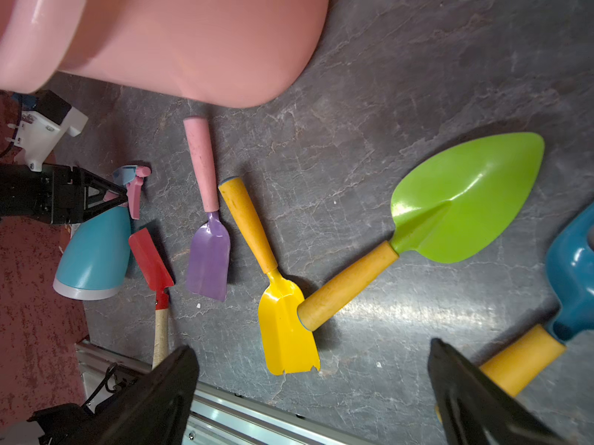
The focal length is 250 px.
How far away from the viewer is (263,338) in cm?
28.1

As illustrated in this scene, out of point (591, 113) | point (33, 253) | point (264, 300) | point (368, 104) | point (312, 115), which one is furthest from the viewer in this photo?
point (33, 253)

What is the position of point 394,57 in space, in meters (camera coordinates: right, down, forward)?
(0.078, -0.122, 0.192)

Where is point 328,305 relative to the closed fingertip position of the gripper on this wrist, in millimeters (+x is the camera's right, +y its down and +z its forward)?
(22, 19, 123)

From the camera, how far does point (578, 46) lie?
0.139 m

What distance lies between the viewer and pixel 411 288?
21.0 cm

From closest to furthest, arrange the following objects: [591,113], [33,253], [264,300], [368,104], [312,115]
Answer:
[591,113] → [368,104] → [312,115] → [264,300] → [33,253]

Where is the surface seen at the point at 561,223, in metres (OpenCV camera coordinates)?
(0.175, 0.001, 0.156)

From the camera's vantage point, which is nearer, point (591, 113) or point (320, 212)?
point (591, 113)

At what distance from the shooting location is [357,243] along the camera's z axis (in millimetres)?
230

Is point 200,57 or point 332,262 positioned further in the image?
point 332,262

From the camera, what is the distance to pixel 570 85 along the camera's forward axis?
0.143m

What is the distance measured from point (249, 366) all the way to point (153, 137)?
32.6cm

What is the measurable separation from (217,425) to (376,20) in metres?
0.509

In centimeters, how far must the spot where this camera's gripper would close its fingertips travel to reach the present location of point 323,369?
20.1

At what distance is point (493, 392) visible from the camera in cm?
6.7

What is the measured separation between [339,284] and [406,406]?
0.408 feet

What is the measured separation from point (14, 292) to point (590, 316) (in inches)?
35.51

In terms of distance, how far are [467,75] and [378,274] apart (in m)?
0.153

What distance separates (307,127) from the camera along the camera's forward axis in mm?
241

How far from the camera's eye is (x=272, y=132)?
263 millimetres

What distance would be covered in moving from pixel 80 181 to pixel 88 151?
198 millimetres

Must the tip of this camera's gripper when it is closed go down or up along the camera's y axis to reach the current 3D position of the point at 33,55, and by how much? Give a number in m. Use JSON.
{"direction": "up", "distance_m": 0.110}

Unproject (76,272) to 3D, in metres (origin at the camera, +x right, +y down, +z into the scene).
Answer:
(-0.321, 0.068, 0.383)

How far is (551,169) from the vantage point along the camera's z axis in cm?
15.4

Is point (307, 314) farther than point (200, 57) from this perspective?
Yes

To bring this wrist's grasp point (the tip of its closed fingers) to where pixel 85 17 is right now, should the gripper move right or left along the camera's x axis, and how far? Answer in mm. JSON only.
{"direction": "left", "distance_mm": 92}
